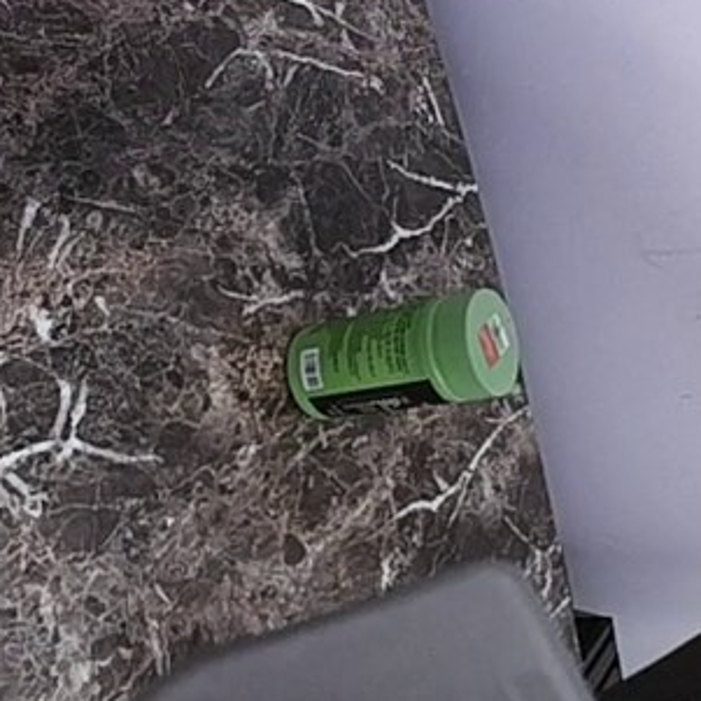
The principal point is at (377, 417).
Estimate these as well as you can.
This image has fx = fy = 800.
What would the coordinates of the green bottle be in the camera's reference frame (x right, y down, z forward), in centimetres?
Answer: 1.2, -2.8, 35.7
